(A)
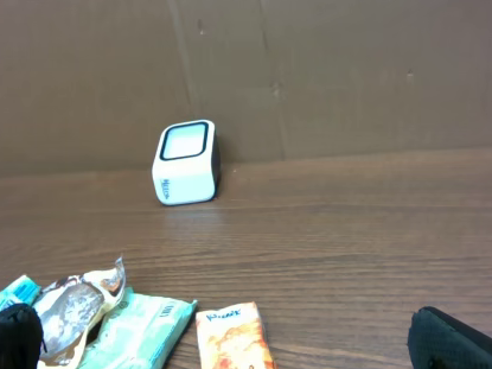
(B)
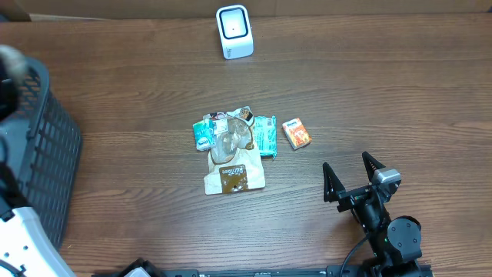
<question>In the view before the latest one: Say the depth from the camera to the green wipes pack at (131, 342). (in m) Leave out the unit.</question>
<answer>0.307</answer>
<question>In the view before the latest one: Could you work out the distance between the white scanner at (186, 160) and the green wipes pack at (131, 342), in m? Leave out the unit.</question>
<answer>0.288</answer>
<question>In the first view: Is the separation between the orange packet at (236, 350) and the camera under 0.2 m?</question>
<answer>no</answer>
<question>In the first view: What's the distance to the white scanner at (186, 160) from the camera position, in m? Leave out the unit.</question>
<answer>0.545</answer>
